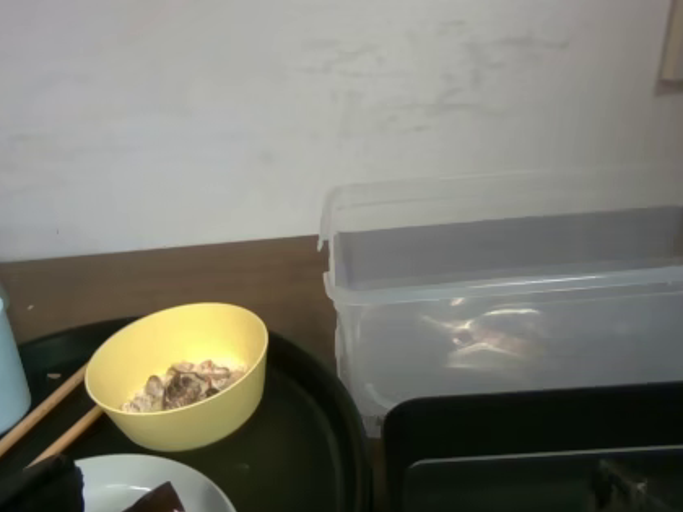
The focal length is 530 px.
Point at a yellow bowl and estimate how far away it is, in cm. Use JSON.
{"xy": [202, 332], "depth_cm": 39.6}
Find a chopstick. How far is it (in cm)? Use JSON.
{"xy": [36, 415], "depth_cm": 37.0}
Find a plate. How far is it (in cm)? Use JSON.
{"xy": [119, 477], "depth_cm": 30.3}
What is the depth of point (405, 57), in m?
0.53
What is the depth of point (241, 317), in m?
0.39
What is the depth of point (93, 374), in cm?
34.4
